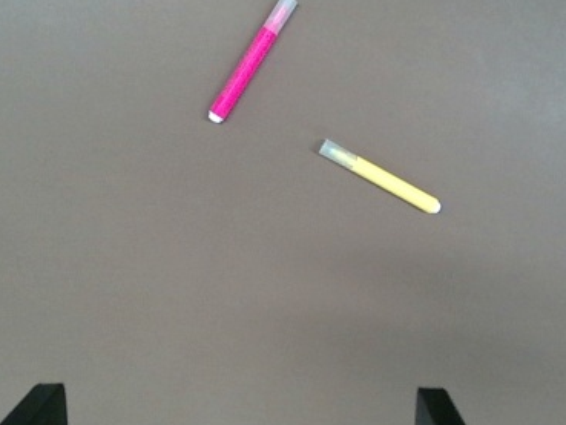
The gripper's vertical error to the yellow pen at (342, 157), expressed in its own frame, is 4 centimetres up.
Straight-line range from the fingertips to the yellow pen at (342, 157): 42 centimetres.
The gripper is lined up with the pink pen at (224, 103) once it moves 4 centimetres to the left and 9 centimetres up.
